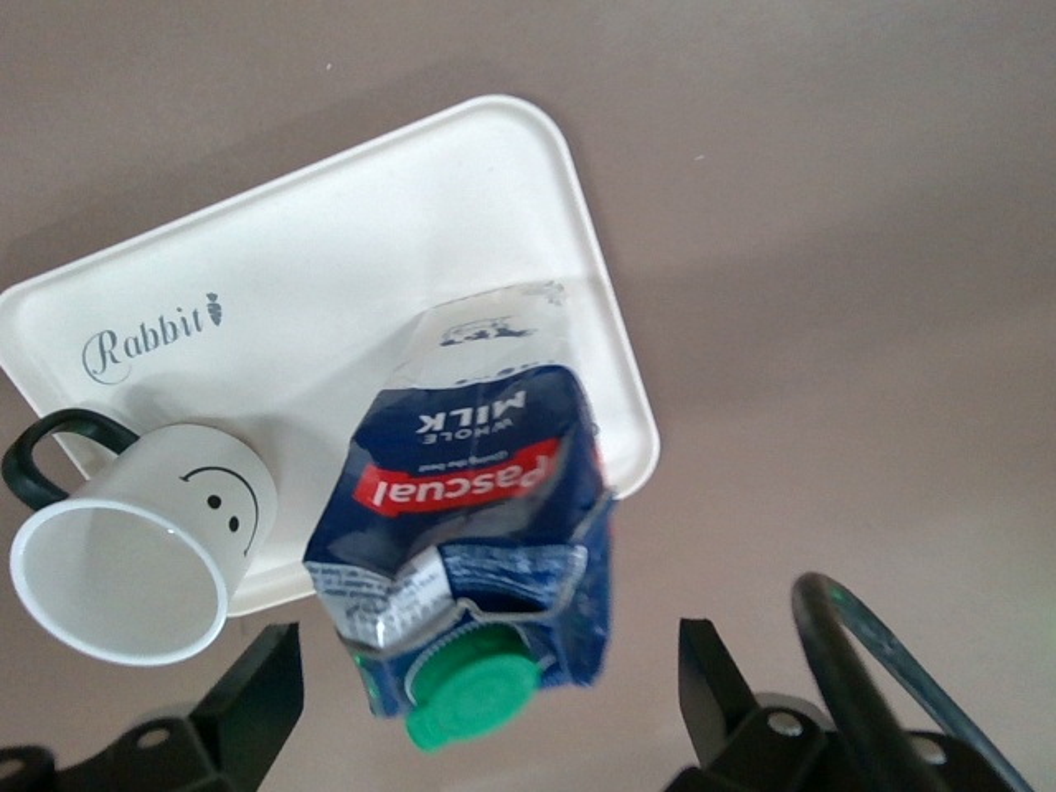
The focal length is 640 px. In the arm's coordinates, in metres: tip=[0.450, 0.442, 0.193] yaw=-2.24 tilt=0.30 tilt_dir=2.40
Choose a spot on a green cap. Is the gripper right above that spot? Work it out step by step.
Green cap: at (479, 680)
Going straight down, the gripper lands at: (489, 631)
Error right in the picture ≈ -0.001 m
Error up in the picture ≈ 0.007 m, ignoring height (the point only appears below the landing spot because of the viewpoint)
Picture right, in the arm's axes = (cos(yaw), sin(yaw)) = (cos(-2.24), sin(-2.24)) = (-0.620, -0.784)
Picture up, in the arm's axes = (-sin(yaw), cos(yaw)) = (0.784, -0.620)
Move = error right * picture right + error up * picture up = -0.001 * (-0.620, -0.784) + 0.007 * (0.784, -0.620) = (0.006, -0.004) m
Target = tip + move = (0.450, 0.442) + (0.006, -0.004) = (0.456, 0.438) m
Distance to move = sqrt(0.006^2 + (-0.004)^2) = 0.007 m
Lined up (within 0.02 m)? 0.007 < 0.02, so yes
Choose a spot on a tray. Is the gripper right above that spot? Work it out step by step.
Tray: at (254, 317)
Going straight down, the gripper lands at: (489, 631)
Error right in the picture ≈ -0.131 m
Error up in the picture ≈ 0.030 m
Picture right, in the arm's axes = (cos(yaw), sin(yaw)) = (cos(-2.24), sin(-2.24)) = (-0.620, -0.784)
Picture up, in the arm's axes = (-sin(yaw), cos(yaw)) = (0.784, -0.620)
Move = error right * picture right + error up * picture up = -0.131 * (-0.620, -0.784) + 0.030 * (0.784, -0.620) = (0.105, 0.084) m
Target = tip + move = (0.450, 0.442) + (0.105, 0.084) = (0.555, 0.526) m
Distance to move = sqrt(0.105^2 + 0.084^2) = 0.134 m
Lined up (within 0.02 m)? 0.134 >= 0.02, so no
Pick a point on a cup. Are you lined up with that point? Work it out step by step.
Cup: at (129, 565)
Going straight down, the gripper lands at: (489, 631)
Error right in the picture ≈ -0.192 m
Error up in the picture ≈ -0.079 m, ignoring height (the point only appears above the landing spot because of the viewpoint)
Picture right, in the arm's axes = (cos(yaw), sin(yaw)) = (cos(-2.24), sin(-2.24)) = (-0.620, -0.784)
Picture up, in the arm's axes = (-sin(yaw), cos(yaw)) = (0.784, -0.620)
Move = error right * picture right + error up * picture up = -0.192 * (-0.620, -0.784) + (-0.079) * (0.784, -0.620) = (0.057, 0.200) m
Target = tip + move = (0.450, 0.442) + (0.057, 0.200) = (0.507, 0.642) m
Distance to move = sqrt(0.057^2 + 0.200^2) = 0.208 m
Lined up (within 0.02 m)? 0.208 >= 0.02, so no
